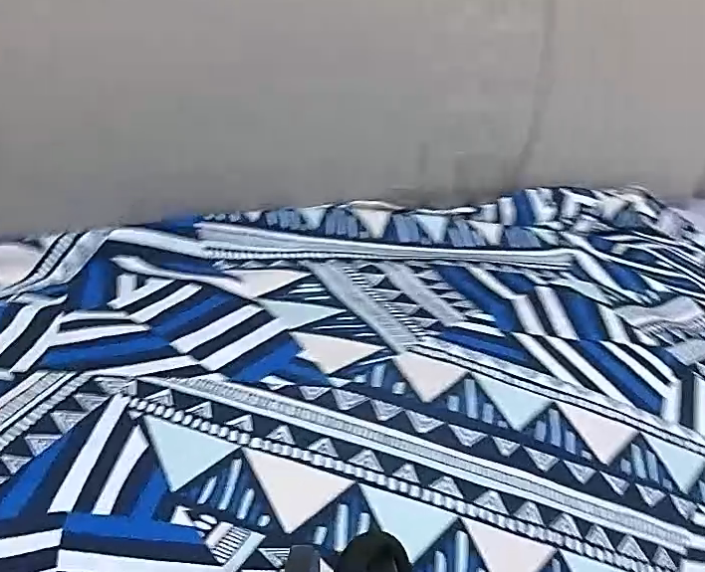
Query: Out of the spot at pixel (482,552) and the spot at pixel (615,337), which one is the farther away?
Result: spot at pixel (615,337)
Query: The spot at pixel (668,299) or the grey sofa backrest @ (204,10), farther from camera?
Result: spot at pixel (668,299)
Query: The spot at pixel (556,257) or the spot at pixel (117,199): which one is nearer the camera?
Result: spot at pixel (117,199)
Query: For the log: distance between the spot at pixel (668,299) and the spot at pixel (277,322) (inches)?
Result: 9.0
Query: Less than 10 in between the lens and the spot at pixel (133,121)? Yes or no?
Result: no
